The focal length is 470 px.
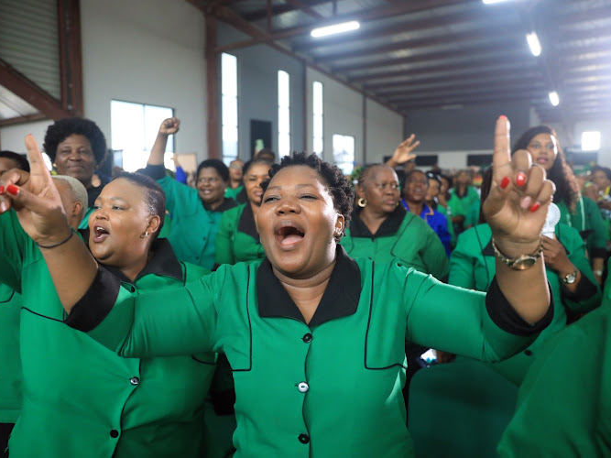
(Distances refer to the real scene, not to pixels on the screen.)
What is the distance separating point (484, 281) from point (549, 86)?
16327mm

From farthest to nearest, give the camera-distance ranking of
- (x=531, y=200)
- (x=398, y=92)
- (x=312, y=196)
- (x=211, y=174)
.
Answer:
(x=398, y=92) > (x=211, y=174) > (x=312, y=196) > (x=531, y=200)

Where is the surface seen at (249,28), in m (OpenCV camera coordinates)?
(-1.50, -5.37, 12.51)

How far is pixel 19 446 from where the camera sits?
1397 mm

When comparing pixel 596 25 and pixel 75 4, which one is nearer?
pixel 75 4

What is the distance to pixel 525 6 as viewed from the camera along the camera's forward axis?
408 inches

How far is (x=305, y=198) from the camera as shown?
4.56 ft

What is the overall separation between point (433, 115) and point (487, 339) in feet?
74.2

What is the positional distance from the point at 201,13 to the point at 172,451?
475 inches

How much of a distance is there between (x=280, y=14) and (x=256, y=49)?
130 centimetres

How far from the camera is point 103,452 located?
1.41 m

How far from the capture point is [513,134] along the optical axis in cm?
2014

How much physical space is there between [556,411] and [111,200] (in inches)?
57.9

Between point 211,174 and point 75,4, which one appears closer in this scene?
point 211,174

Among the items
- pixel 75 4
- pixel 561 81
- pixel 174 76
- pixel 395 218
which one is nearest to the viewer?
pixel 395 218

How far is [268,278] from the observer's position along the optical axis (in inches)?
53.0

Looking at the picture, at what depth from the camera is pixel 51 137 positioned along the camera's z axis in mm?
2739

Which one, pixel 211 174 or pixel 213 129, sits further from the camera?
pixel 213 129

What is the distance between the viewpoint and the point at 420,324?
1.28 meters

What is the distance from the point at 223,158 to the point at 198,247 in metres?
9.04

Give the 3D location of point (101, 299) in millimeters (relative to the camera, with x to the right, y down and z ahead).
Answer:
(-487, 169, 1109)

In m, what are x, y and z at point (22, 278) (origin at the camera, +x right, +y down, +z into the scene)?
(-0.90, 0.16, 1.47)

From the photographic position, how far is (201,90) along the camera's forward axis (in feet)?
38.4
